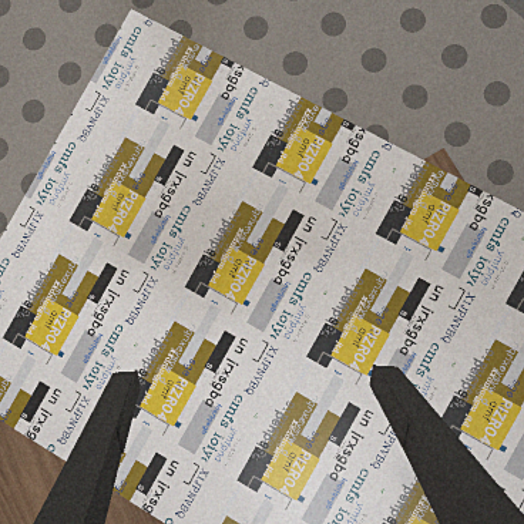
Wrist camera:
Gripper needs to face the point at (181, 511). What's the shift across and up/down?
0.029 metres to the left, then 0.101 metres down
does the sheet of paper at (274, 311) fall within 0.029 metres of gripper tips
no
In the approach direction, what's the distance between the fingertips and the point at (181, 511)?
0.026 metres
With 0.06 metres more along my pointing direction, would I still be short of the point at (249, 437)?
no
